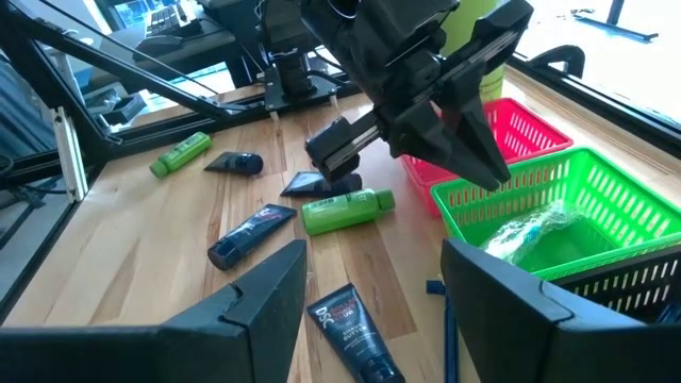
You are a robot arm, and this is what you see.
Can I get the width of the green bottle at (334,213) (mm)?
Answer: roughly 32 millimeters
